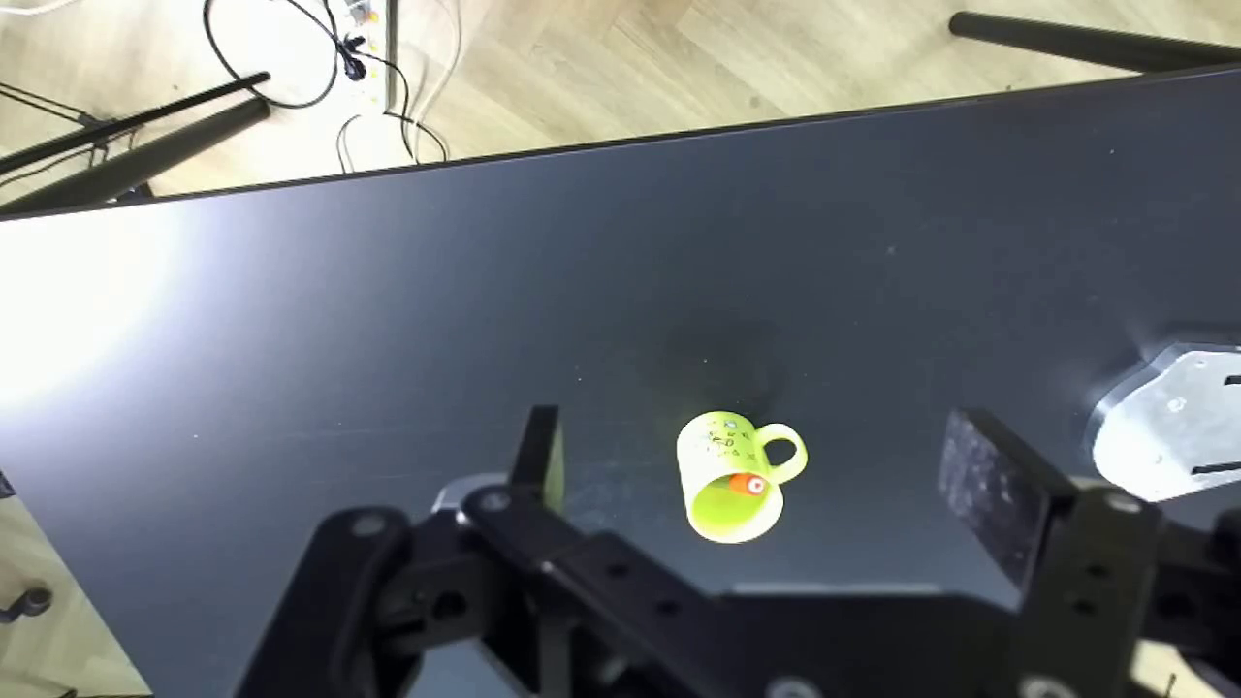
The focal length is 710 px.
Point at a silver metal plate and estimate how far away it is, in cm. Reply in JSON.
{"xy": [1165, 449], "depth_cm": 73.7}
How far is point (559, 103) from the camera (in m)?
1.296
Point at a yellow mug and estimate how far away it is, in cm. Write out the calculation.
Location: (743, 478)
Edges: (720, 542), (749, 421)
Apparent span = √((749 − 720)² + (542 − 421)²) = 124 px
Real span ≈ 11.9 cm
Depth = focal length × real span ÷ apparent span = 710 × 11.9 ÷ 124 = 68.1 cm
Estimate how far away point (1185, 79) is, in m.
0.579
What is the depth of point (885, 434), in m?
0.734
